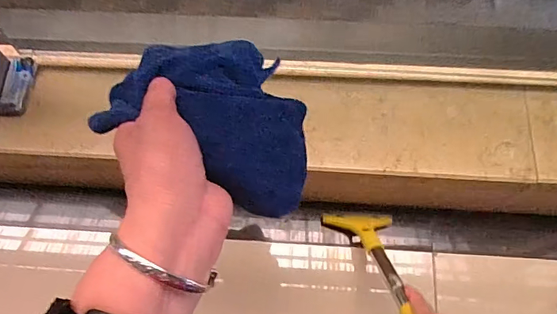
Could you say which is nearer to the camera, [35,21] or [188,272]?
[188,272]

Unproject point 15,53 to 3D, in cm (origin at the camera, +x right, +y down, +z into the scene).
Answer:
(-35.6, -13.9, 59.0)

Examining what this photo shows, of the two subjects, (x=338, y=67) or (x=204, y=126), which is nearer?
(x=204, y=126)

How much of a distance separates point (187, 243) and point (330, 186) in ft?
1.288

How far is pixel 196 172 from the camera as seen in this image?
0.794 feet

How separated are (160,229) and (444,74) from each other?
50.6 centimetres

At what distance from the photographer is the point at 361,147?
570mm

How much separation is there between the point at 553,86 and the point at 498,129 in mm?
102

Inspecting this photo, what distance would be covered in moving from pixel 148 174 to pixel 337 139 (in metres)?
0.376

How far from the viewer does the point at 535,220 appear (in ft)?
2.156

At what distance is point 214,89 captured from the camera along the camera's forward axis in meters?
0.298

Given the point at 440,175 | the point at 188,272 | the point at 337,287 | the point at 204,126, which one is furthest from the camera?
the point at 337,287

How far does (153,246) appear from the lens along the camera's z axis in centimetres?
21.5

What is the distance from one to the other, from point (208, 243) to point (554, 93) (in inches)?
21.95

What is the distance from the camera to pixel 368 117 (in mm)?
586

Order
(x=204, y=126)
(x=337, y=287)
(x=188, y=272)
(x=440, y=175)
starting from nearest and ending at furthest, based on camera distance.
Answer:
(x=188, y=272), (x=204, y=126), (x=440, y=175), (x=337, y=287)

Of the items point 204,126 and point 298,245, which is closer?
point 204,126

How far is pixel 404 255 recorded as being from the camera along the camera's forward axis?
73.2cm

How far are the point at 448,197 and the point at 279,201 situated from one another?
35.5 centimetres

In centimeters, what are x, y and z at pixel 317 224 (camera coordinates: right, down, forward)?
(5.8, 10.3, 66.1)

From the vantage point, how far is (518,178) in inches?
21.97

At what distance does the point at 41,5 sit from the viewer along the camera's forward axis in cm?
60.0

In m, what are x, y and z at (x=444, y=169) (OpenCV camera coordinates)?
(0.205, 0.017, 0.559)
